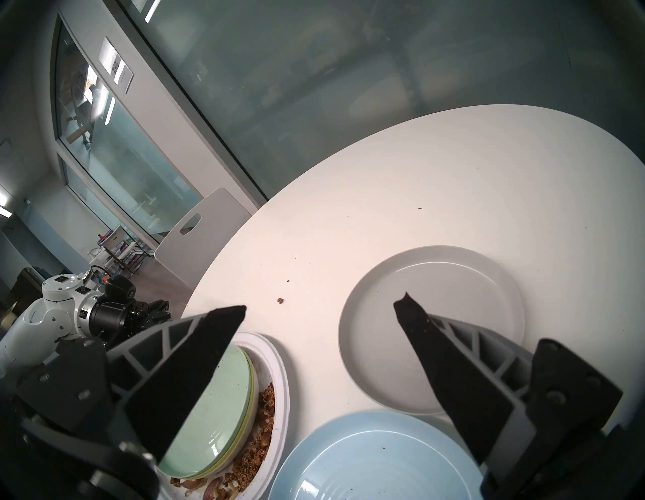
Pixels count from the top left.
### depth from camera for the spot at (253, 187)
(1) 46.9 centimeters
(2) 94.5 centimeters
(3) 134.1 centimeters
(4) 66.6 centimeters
3

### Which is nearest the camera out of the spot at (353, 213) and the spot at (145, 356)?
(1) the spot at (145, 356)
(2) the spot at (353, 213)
1

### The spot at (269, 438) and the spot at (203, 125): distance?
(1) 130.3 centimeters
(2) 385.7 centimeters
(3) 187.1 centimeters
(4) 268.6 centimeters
1

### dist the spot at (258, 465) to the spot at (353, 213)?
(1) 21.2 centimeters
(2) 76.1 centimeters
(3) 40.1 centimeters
3

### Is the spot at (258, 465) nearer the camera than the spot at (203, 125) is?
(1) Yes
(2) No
1

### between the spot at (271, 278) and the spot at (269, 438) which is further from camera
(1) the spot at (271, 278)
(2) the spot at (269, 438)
1

